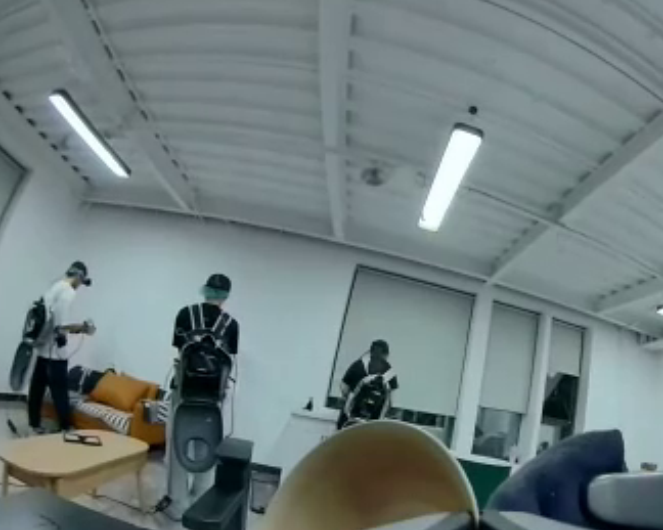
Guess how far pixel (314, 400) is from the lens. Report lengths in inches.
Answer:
Pixel (314, 400) appears at a camera distance of 134 in.
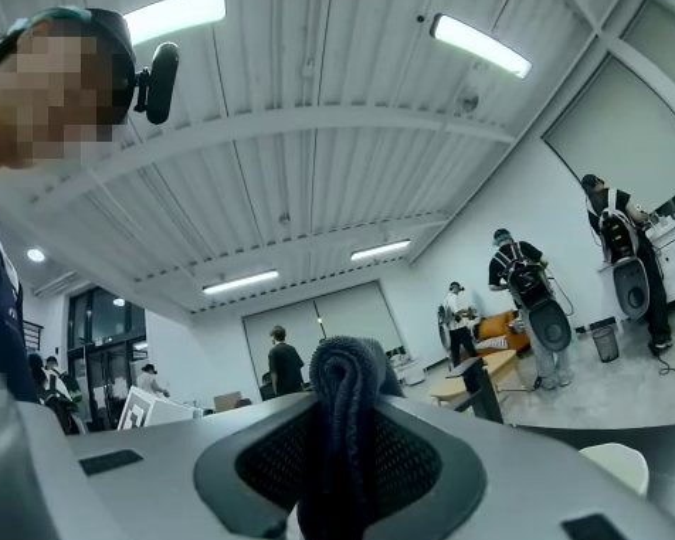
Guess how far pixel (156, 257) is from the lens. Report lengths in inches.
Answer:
Pixel (156, 257) appears at a camera distance of 97 in.
